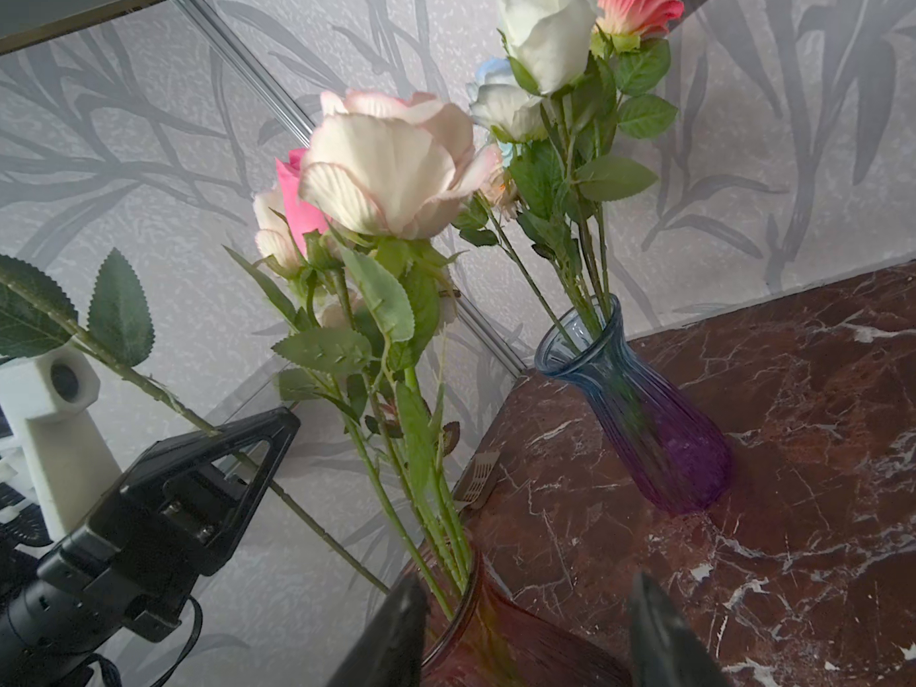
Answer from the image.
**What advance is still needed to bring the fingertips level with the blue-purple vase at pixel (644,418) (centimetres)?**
29.5

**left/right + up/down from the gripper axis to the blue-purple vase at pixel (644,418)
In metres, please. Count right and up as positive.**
0.126, -0.175

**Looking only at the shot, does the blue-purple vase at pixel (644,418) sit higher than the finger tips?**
yes

